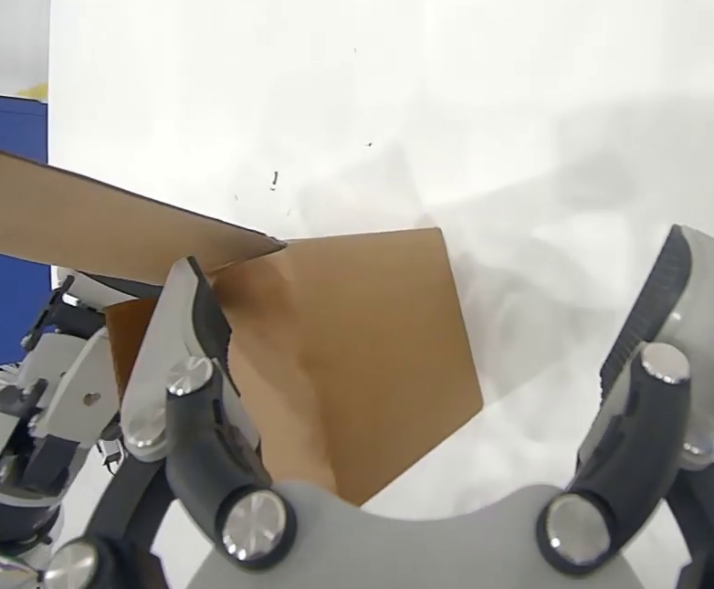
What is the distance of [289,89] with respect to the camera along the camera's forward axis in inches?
9.37

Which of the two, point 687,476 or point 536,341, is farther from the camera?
point 536,341

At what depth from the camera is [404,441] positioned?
146 millimetres

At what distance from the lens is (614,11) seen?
0.125m

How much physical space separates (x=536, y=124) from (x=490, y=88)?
0.025 meters

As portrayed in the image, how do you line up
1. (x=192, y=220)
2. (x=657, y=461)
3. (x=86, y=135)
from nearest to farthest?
(x=657, y=461), (x=192, y=220), (x=86, y=135)

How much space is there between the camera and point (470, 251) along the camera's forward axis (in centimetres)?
17.6

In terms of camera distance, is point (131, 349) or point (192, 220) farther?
point (131, 349)

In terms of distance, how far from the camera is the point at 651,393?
0.238ft

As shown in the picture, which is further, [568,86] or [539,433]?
[539,433]

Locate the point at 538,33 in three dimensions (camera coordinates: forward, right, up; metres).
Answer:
(0.143, 0.067, 0.095)

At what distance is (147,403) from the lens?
8.7 centimetres

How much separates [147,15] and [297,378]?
1.213 ft

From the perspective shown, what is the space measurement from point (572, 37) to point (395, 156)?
0.281 ft

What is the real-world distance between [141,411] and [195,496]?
0.022 meters

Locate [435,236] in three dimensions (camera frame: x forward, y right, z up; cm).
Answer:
(17.9, 3.4, 2.4)

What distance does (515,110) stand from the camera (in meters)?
0.154

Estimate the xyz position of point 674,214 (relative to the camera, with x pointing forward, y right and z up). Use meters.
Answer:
(0.125, 0.100, 0.024)

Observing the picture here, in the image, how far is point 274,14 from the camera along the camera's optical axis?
240mm

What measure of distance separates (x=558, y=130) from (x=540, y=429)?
4.38 inches

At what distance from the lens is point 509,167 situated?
0.159m

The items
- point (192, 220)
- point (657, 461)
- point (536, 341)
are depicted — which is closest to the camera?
point (657, 461)

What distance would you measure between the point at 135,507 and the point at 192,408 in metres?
0.018
